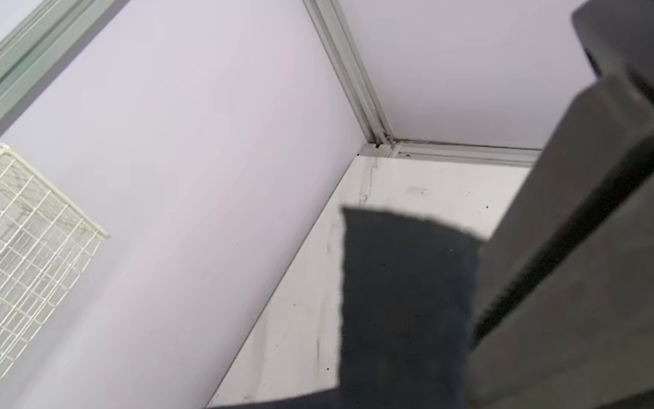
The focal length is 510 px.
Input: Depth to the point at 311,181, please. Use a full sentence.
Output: From the look of it, the point at 311,181 is 78.3 centimeters from the camera.
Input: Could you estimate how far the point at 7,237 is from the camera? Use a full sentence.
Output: The z-distance from the camera to the point at 7,237 is 47.0 centimeters.
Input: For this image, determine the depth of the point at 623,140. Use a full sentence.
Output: The distance between the camera and the point at 623,140 comes out to 7.0 centimeters.
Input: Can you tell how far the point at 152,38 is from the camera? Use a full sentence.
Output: The point at 152,38 appears at a camera distance of 57.3 centimeters.
